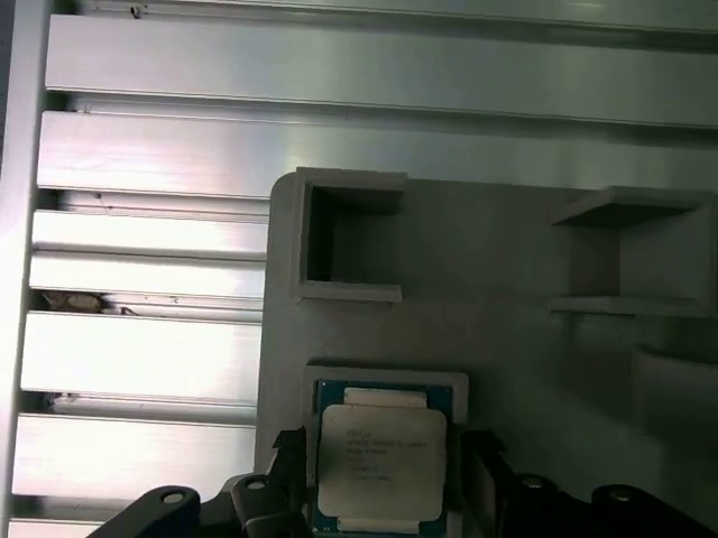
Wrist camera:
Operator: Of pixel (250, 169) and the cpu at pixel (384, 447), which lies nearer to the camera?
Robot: The cpu at pixel (384, 447) is the nearer one.
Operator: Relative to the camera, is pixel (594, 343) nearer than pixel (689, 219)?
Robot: No.
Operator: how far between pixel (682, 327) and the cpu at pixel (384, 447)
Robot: roughly 12.3 cm
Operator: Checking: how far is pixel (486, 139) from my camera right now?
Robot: Roughly 17.7 cm from the viewpoint.
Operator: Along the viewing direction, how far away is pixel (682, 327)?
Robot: The camera is 16.9 cm from pixel (682, 327).
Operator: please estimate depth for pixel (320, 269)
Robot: I'd estimate 15.0 cm.
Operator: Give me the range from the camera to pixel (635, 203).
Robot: 13.4 cm, roughly.
